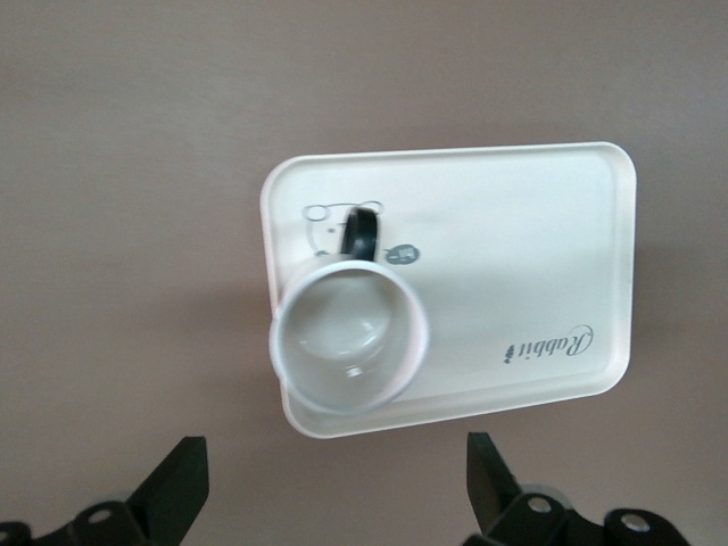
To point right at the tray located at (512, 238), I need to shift 13.0 centimeters right and 7.7 centimeters up.
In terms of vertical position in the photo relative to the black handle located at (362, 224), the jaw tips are further down.
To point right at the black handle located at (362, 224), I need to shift 0.7 centimeters right and 8.5 centimeters up.
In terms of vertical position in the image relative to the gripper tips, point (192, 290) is further up.
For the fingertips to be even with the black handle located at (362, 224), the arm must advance 11.8 centimeters.
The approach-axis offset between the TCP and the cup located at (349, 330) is 18.2 centimeters.
